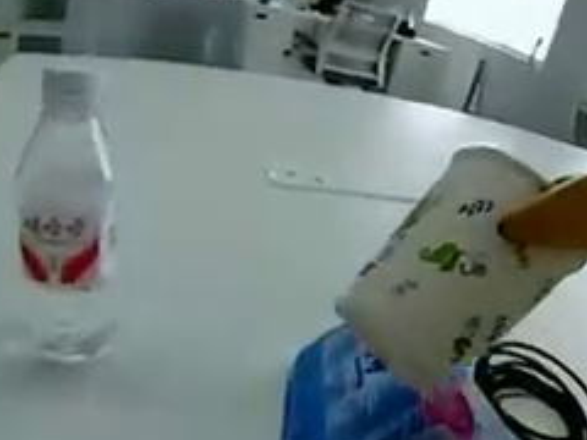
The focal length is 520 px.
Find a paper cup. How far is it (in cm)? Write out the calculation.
Location: (448, 284)
Edge pixels: (410, 213), (514, 326)
Size in the image = √((514 − 410)² + (326 − 213)²) = 154 px
Physical size ≈ 5.4 cm
Depth = focal length × physical size ÷ size in the image = 520 × 5.4 ÷ 154 = 18.2 cm
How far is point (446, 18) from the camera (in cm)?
381.8
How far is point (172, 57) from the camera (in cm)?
101.7
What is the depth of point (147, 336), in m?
0.323
